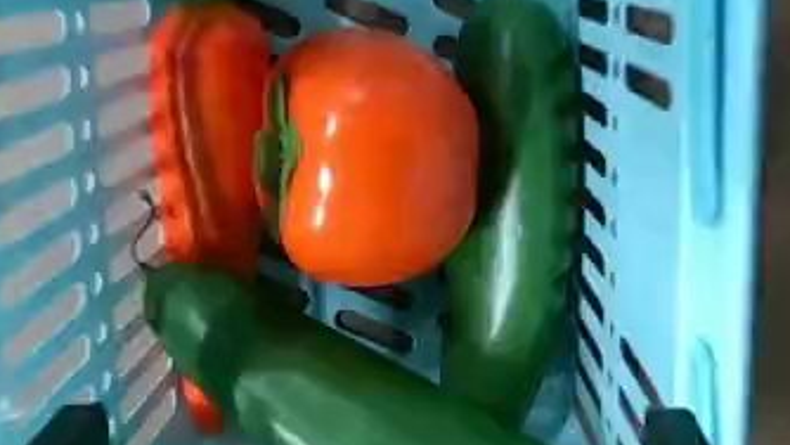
For this frame, decide whether the end effector is aligned with the carrot to within 0.049 m. (yes/no) no
Determine the axial distance between the fingertips and the basket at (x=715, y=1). Something like 0.050 m.
How far in the gripper's pointing direction does the tomato lie beyond the fingertips? Looks like 0.121 m.
From the wrist camera view, is the tomato on the gripper's left side? (yes/no) yes
Align with the basket: left or right? I'm going with right.
How far is it, along the gripper's heading, from the fingertips to the carrot? 0.164 m more.
